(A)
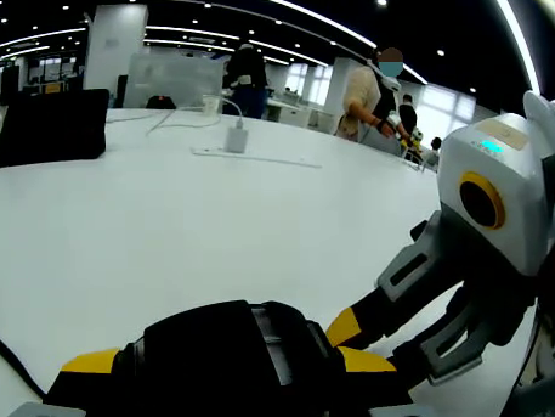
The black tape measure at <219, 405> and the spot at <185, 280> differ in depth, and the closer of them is the black tape measure at <219, 405>.
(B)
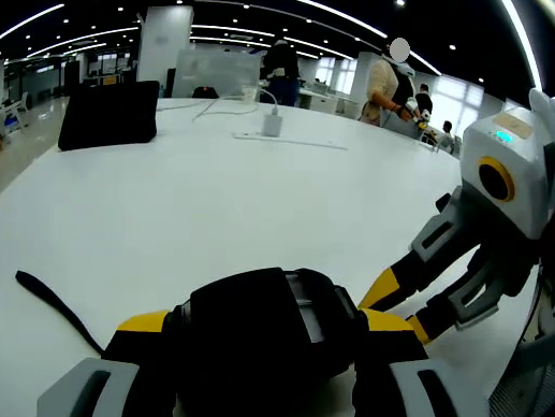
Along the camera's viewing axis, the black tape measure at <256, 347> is 63 mm out.
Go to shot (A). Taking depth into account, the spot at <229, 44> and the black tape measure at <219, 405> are 6852 mm apart.
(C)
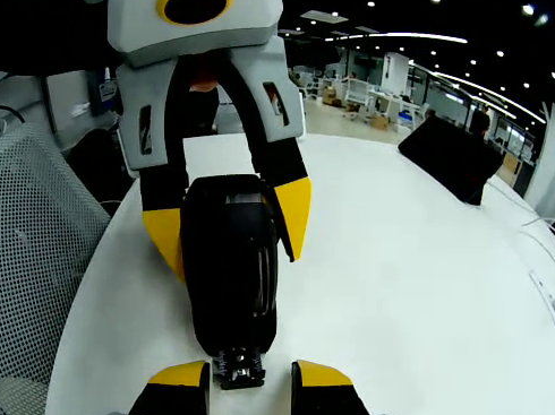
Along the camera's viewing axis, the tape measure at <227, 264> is 99 mm out.
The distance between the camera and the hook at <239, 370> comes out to 101 mm.
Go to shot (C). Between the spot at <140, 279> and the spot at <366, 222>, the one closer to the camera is the spot at <140, 279>.
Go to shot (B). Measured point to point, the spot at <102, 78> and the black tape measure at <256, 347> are 6542 mm apart.
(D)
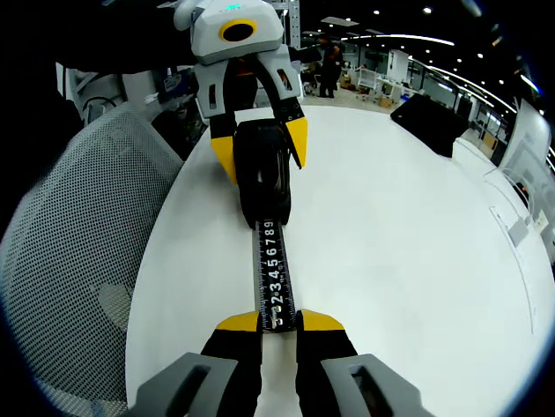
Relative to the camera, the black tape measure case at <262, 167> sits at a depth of 152 mm.
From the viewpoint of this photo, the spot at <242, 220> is 188 mm away.
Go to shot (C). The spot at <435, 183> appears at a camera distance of 383 mm.
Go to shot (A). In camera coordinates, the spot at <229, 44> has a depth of 5393 mm.
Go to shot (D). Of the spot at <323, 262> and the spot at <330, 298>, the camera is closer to the spot at <330, 298>.
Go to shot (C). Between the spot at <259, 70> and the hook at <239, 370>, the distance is 158 mm.
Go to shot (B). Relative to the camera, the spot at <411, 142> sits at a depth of 1191 mm.
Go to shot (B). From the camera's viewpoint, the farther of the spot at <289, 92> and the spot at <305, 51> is the spot at <305, 51>.
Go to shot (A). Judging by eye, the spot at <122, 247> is 203 mm from the camera.
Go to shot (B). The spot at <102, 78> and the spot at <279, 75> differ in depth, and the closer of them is the spot at <279, 75>.
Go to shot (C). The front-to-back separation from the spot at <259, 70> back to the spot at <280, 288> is 56 mm.
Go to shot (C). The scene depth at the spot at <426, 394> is 99 mm.
